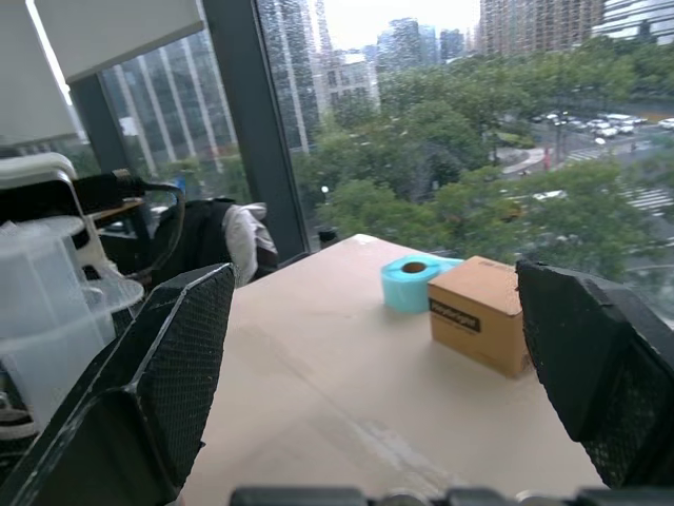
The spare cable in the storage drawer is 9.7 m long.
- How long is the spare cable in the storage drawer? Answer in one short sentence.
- The spare cable is 9.7 m long.
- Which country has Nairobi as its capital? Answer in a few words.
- Kenya
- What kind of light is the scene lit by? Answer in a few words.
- Daylight through the windows
- camera to the point at column 413, row 323 distance pls
No need to be exact.
- 594mm.
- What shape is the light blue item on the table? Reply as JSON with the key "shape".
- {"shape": "cylindrical roll with a hole in the middle"}
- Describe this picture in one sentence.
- Two black gripper fingers frame a pale tabletop holding a small brown box and a light blue roll, beside large windows that look out on trees, a road and tall buildings.
- How far is the cardboard box located at column 478, row 313 from me, looking through this camera? No need to be exact.
- 466mm.
